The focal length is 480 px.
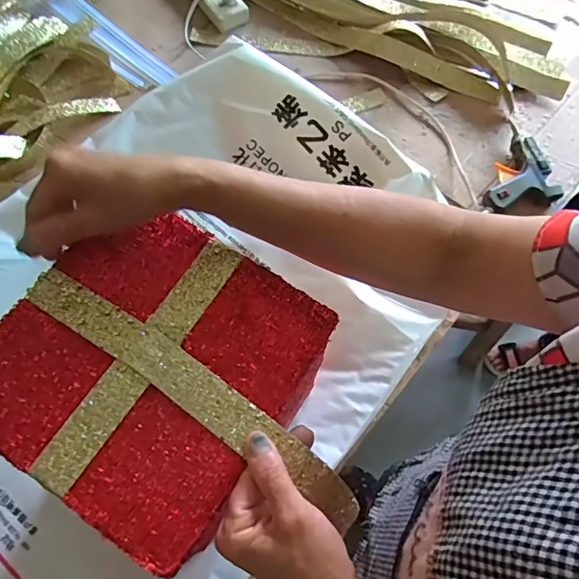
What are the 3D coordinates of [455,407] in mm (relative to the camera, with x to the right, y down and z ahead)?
(448, 318, 1303)

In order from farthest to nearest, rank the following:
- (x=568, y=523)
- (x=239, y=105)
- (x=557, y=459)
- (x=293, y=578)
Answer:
1. (x=239, y=105)
2. (x=293, y=578)
3. (x=557, y=459)
4. (x=568, y=523)

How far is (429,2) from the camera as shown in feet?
2.704

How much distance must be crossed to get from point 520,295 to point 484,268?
0.029 metres

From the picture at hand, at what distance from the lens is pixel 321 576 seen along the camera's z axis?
0.906 ft

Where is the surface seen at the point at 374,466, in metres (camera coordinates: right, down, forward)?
(0.219, 0.455, 1.240)

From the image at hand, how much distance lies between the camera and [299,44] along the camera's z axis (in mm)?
819

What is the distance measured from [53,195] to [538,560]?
1.095 feet

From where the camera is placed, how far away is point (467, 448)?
254mm

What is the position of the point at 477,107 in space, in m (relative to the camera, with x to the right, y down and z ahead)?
(0.298, -0.288, 0.764)

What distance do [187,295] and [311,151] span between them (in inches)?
15.57

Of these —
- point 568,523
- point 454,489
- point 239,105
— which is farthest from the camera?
point 239,105

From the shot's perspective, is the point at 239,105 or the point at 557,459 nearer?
the point at 557,459

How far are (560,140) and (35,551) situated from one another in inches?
34.70

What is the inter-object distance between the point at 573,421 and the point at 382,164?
0.515 meters

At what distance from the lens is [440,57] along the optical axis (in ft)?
2.551

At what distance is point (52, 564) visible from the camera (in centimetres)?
50.9

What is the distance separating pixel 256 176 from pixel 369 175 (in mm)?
374

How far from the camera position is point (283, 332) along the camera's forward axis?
1.145 ft

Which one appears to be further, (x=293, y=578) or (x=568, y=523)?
(x=293, y=578)

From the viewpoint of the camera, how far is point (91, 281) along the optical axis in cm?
36.2

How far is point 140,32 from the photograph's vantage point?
0.816 metres
